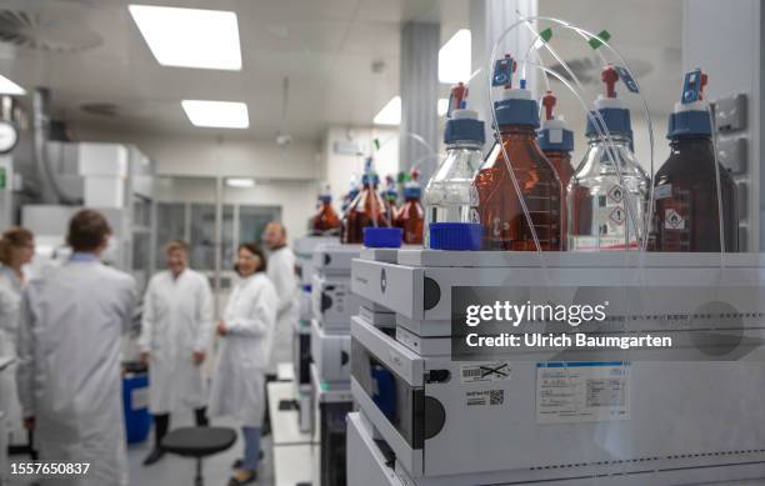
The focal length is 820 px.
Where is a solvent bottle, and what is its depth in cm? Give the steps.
Location: (526, 174)
Endpoints: (509, 56), (521, 249)
Size in the image = √((521 − 509)² + (249 − 56)²) = 193 px
True size ≈ 22.0 cm
Distance from the camera = focal length × true size / size in the image = 820 × 22.0 / 193 = 93.5 cm
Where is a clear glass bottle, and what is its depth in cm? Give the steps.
Location: (604, 185)
Endpoints: (604, 250), (613, 68)
Size in the image = √((613 − 604)² + (250 − 68)²) = 182 px
True size ≈ 22.0 cm
Distance from the camera = focal length × true size / size in the image = 820 × 22.0 / 182 = 99.1 cm
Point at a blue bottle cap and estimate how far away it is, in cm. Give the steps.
Location: (456, 236)
Endpoints: (430, 236), (483, 236)
Size in the image = 483 − 430 = 53 px
True size ≈ 5.4 cm
Distance from the camera = focal length × true size / size in the image = 820 × 5.4 / 53 = 83.5 cm
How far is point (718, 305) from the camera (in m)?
0.866
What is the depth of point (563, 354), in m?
0.847
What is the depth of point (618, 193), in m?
0.976
